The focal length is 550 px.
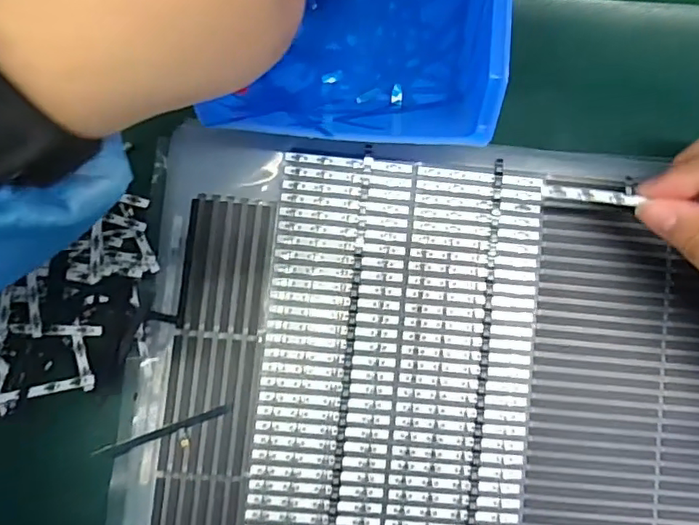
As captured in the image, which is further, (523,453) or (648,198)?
(523,453)

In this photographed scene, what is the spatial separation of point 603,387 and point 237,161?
0.667 feet

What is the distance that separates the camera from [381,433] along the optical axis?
25.0cm

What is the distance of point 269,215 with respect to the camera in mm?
263

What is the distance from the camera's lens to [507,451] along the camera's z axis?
24.6 cm

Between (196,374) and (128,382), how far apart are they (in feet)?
0.105

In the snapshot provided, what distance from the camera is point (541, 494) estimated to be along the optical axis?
0.245 metres

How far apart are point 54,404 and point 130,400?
3.2 cm

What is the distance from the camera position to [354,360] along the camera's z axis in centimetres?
25.4

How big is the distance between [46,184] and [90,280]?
10.8 cm

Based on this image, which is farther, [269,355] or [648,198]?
[269,355]

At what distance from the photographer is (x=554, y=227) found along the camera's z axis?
0.256 meters

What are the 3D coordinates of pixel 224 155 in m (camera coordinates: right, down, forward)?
(-0.058, -0.051, 0.268)

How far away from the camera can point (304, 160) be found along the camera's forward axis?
26.4cm

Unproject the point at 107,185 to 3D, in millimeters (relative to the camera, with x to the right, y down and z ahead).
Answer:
(-73, -24, 179)

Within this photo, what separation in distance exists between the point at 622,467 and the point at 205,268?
8.43 inches

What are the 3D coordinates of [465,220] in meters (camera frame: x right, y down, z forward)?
(0.056, -0.020, 0.256)

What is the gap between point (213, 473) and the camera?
0.830 feet

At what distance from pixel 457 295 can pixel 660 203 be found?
0.095 metres

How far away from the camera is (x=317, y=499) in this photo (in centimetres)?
24.9
